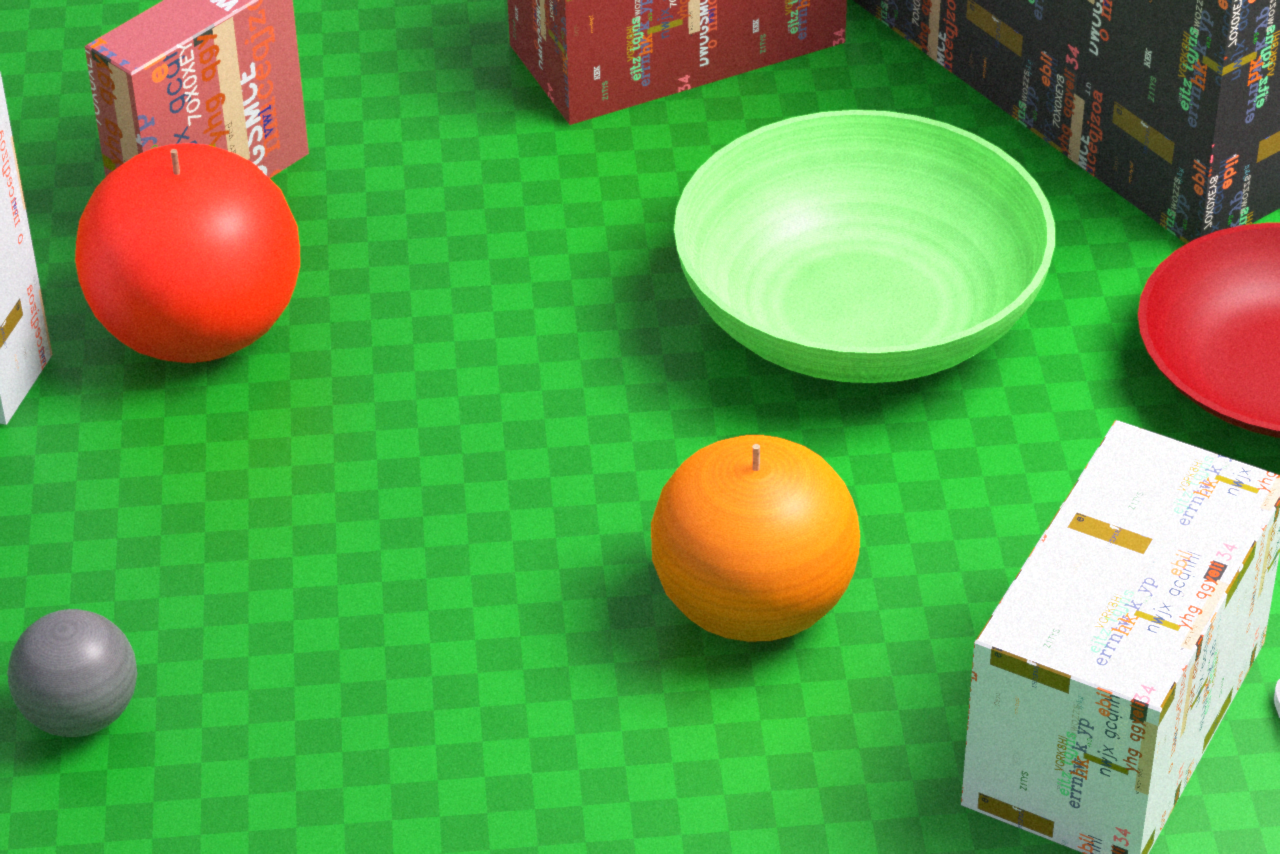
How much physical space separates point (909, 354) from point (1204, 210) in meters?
0.159

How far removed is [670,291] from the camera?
4.156ft

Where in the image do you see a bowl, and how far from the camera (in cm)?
(864, 243), 127.9 cm

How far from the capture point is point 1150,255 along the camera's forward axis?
1278 millimetres

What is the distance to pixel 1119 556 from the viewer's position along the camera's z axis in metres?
1.047

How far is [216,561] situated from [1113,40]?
40.2 cm

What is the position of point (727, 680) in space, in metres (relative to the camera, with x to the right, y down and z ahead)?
(0.030, 0.087, 1.117)

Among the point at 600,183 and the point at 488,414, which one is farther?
the point at 600,183

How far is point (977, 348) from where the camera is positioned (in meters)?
1.195

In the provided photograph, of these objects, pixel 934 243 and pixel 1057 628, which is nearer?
pixel 1057 628

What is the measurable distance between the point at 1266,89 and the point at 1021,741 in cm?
32.8

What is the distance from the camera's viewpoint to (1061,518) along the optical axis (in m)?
1.060

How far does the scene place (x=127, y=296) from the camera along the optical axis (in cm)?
119.5

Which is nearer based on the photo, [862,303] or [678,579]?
[678,579]

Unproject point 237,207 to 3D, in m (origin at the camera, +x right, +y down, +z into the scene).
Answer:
(-0.148, -0.081, 1.197)

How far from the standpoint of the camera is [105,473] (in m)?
1.197

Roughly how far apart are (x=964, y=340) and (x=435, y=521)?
7.96 inches

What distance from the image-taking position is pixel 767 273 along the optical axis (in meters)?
1.266
